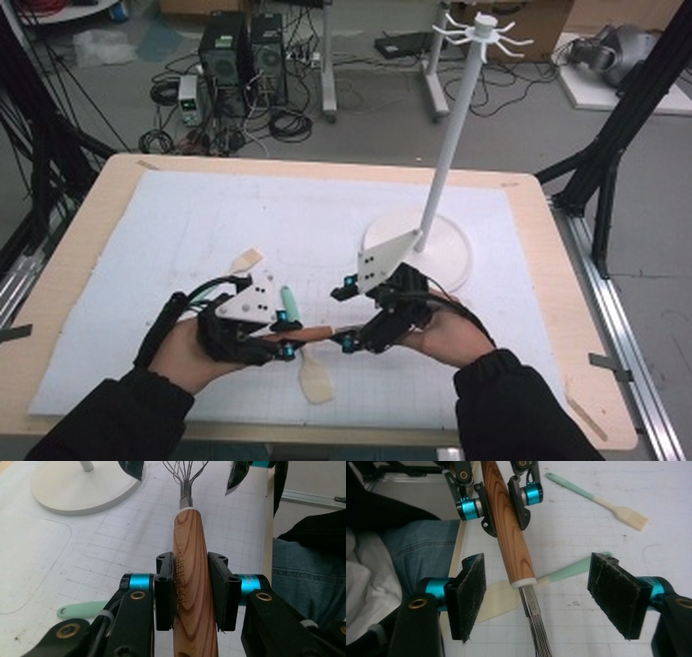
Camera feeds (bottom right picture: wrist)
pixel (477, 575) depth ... 0.088 m
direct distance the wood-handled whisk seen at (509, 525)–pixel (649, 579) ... 0.090 m
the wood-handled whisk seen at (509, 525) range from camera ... 0.131 m
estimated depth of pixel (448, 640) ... 0.206 m
